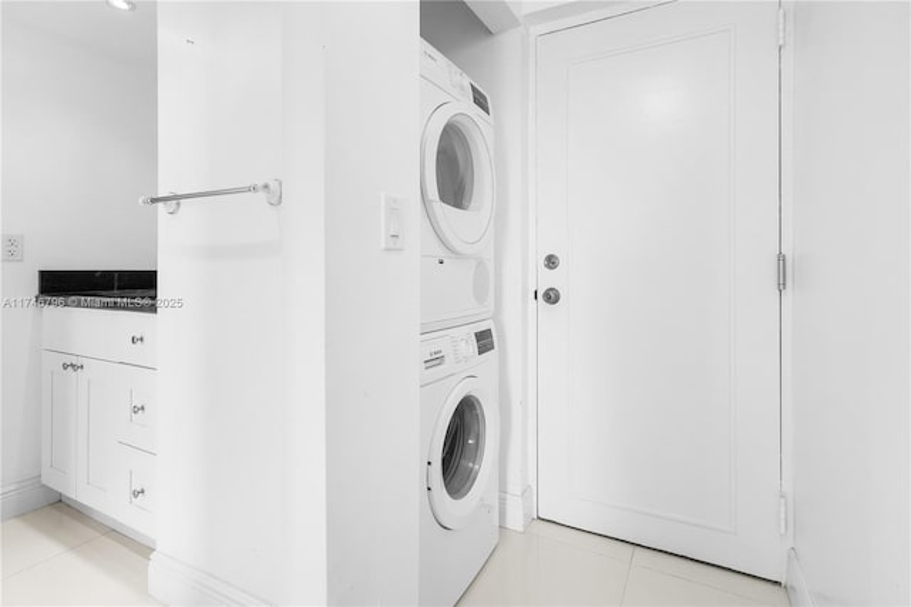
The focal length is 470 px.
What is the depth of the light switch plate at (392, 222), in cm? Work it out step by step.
Endpoints: (392, 196), (392, 250)
True size ~ 12.9 cm
Size in the image = 250 - 196 = 54 px
Distance from the camera = focal length * true size / size in the image = 470 * 12.9 / 54 = 112.3 cm
